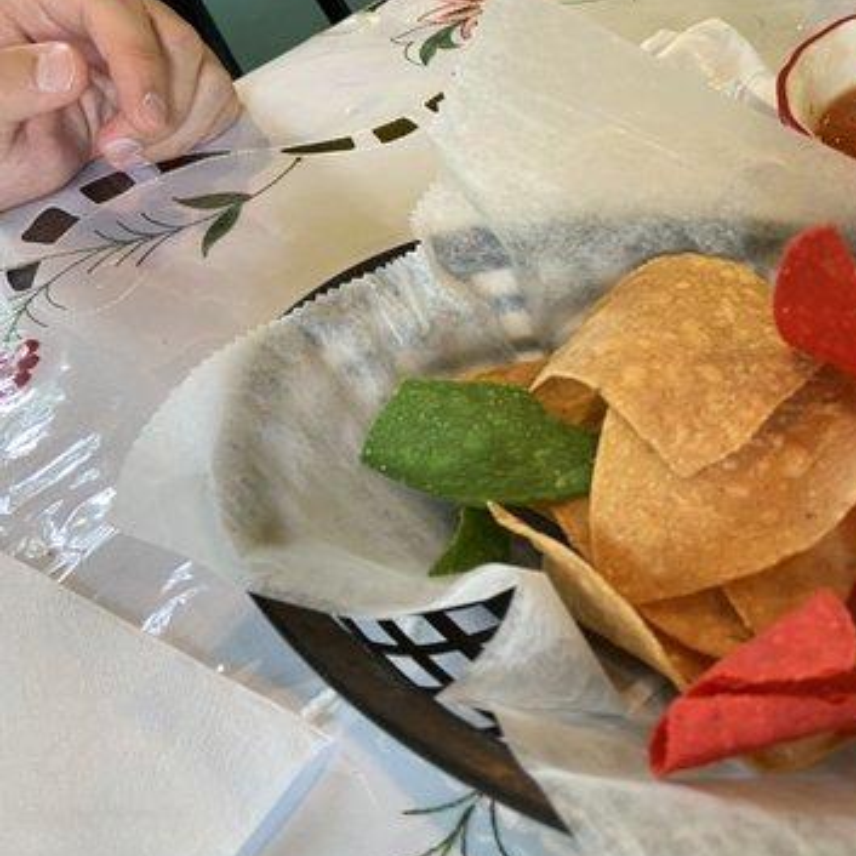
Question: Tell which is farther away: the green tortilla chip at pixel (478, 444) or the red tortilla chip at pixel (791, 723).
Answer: The green tortilla chip

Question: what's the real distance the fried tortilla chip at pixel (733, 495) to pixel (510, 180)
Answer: 126 millimeters

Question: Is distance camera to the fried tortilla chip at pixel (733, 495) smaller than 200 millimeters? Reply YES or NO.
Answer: NO

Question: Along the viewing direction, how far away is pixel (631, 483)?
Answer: 461 millimeters

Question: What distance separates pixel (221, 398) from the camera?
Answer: 477 millimeters

